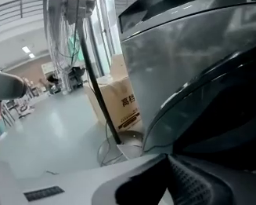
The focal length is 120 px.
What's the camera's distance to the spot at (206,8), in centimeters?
~6.3 cm.
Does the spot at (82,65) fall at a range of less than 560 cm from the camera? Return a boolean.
True
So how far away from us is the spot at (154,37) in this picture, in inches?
~5.0 in.
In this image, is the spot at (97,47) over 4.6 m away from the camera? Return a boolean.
False
